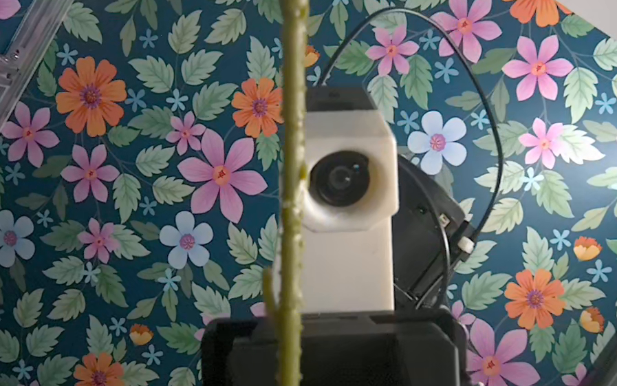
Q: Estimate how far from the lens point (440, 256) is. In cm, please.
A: ~26.0 cm
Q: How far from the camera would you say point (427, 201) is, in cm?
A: ~24.3 cm
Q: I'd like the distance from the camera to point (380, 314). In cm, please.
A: ~18.6 cm
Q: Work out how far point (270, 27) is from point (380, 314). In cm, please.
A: ~60.6 cm
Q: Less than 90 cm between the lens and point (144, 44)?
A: Yes
